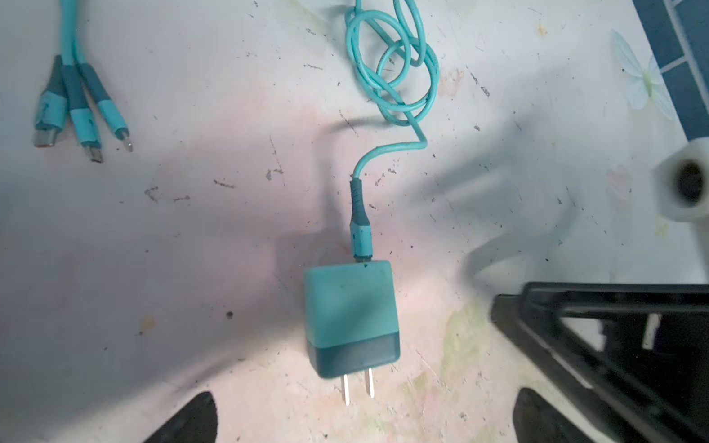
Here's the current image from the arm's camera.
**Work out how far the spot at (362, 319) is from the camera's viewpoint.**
5.3in

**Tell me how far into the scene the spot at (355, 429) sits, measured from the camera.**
6.0in

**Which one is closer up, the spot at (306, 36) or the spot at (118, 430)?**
the spot at (118, 430)

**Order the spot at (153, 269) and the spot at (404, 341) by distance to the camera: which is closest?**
the spot at (153, 269)

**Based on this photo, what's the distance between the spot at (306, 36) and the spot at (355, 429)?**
8.2in

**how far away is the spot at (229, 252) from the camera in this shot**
5.9in

